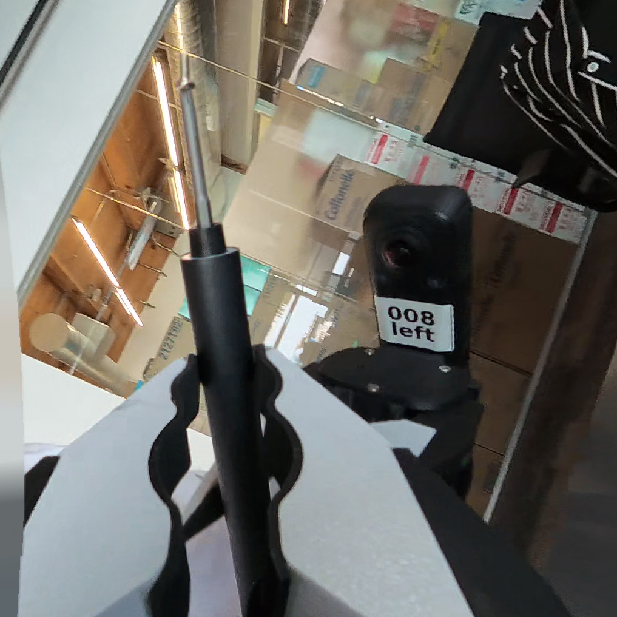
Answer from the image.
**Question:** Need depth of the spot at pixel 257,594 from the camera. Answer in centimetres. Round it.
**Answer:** 14cm

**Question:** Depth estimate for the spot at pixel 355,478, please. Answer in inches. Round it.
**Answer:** 3in

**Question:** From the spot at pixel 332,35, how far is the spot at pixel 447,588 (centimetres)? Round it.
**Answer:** 327cm

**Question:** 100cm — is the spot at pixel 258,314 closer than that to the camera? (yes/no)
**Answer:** no

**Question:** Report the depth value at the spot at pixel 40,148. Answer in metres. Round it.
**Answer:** 2.41m

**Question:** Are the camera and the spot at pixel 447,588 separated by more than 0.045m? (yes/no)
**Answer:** yes

